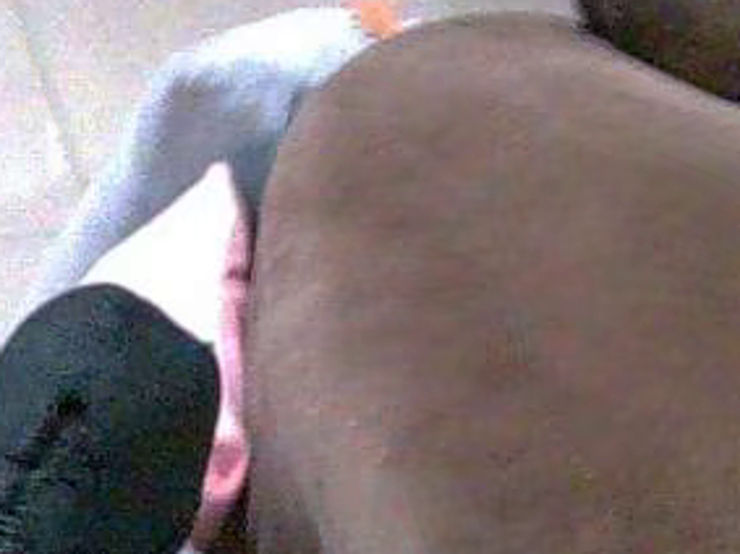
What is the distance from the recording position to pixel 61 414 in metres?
0.079

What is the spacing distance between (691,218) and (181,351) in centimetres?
51.3

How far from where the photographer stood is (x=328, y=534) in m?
0.435

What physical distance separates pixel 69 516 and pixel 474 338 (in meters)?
0.414

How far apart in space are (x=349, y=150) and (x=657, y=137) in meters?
0.192

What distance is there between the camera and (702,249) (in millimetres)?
550

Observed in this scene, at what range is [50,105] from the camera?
1.269 meters

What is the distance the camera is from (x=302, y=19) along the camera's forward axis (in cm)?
80.1

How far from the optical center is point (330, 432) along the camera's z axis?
46.0 cm

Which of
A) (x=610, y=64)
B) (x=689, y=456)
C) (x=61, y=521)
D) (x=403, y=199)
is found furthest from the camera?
(x=610, y=64)

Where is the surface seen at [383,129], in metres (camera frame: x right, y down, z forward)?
(0.009, -0.085, 0.618)

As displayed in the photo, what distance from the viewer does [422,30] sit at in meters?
0.758

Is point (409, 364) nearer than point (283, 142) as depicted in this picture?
Yes

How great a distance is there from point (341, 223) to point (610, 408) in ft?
0.583

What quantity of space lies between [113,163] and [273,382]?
364mm

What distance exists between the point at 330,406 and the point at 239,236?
229mm

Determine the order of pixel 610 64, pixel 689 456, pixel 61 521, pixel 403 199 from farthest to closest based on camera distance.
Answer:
1. pixel 610 64
2. pixel 403 199
3. pixel 689 456
4. pixel 61 521

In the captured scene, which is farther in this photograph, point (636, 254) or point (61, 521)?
point (636, 254)

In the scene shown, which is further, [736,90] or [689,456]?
[736,90]

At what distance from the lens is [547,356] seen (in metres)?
0.474

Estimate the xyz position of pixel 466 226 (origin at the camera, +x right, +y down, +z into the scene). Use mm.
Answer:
(50, -26, 542)

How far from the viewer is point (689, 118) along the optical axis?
2.262ft

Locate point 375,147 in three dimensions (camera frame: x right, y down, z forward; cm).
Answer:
(0.4, -7.3, 60.4)
